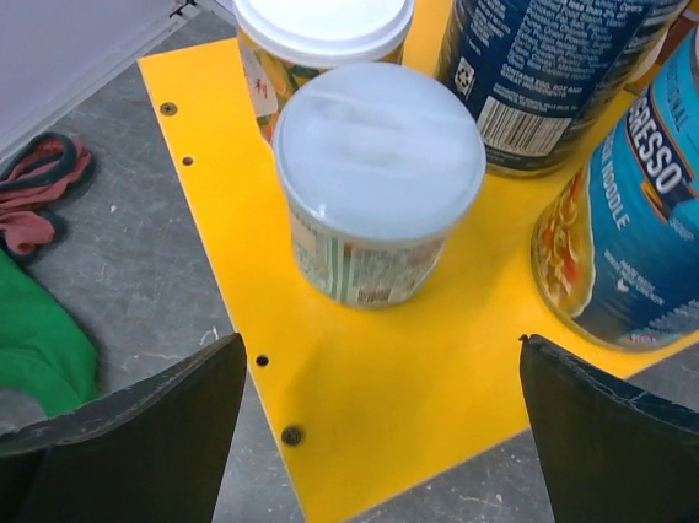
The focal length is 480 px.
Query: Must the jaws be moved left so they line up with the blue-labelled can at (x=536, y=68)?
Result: nope
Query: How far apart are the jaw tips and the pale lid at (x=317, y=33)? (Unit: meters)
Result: Around 0.108m, I'd say.
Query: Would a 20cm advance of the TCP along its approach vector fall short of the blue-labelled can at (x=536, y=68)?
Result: nope
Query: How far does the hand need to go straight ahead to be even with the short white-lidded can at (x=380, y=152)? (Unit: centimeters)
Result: The short white-lidded can at (x=380, y=152) is 4.8cm ahead.
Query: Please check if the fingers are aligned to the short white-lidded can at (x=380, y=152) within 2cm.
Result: nope
